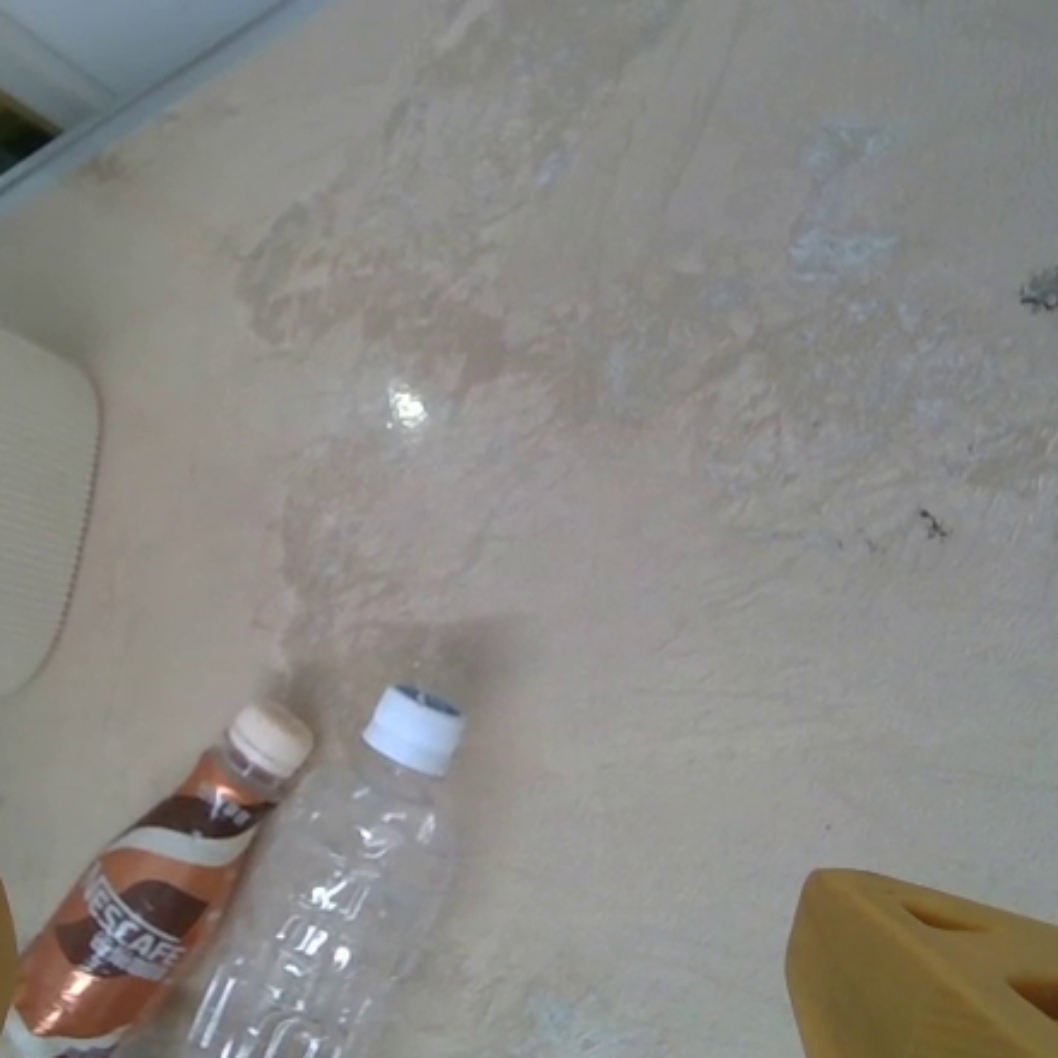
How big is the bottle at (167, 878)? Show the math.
Physical size ~ 16.7 cm
Endpoints: (31, 1056), (293, 715)
Size in the image = sqrt((293 - 31)**2 + (1056 - 715)**2) = 430 px
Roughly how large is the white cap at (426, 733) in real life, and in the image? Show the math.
Physical size ~ 3.0 cm
Endpoints: (375, 709), (455, 748)
Size in the image = sqrt((455 - 375)**2 + (748 - 709)**2) = 89 px
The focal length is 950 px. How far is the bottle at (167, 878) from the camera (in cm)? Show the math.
Distance = focal length * physical size / size in the image = 950 * 16.7 / 430 = 36.9 cm
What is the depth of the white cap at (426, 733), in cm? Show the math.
Distance = focal length * physical size / size in the image = 950 * 3.0 / 89 = 32.0 cm
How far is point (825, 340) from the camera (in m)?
0.301
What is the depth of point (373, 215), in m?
0.438
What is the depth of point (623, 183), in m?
0.359
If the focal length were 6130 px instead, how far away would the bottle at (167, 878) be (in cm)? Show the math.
Distance = focal length * physical size / size in the image = 6130 * 16.7 / 430 = 238.1 cm
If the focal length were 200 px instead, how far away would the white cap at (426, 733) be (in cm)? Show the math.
Distance = focal length * physical size / size in the image = 200 * 3.0 / 89 = 6.7 cm
